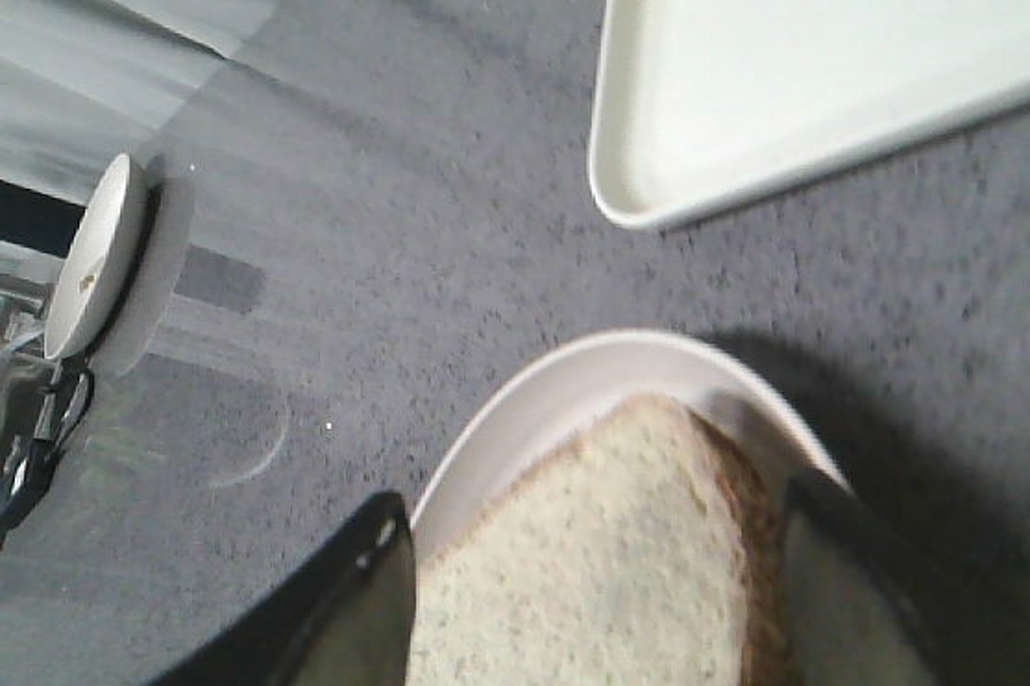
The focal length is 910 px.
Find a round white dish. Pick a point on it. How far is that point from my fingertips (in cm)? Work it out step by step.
Where the fingertips would meet: at (609, 550), depth ~ 11.7 cm
Round white dish: at (100, 283), depth ~ 85.7 cm
Ahead = object depth - fingertip depth = 85.7 - 11.7 = 74.0 cm
Right of the fingertips ~ -45.6 cm
Down from the fingertips ~ -4.8 cm
Total distance = sqrt(ahead**2 + right**2 + down**2) = sqrt(74.0**2 + (-45.6)**2 + (-4.8)**2) = 87.1 cm
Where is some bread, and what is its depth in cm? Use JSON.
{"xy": [601, 625], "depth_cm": 18.1}
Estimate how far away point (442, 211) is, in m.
0.400
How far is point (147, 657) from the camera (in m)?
0.503
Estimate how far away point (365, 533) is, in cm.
9.9
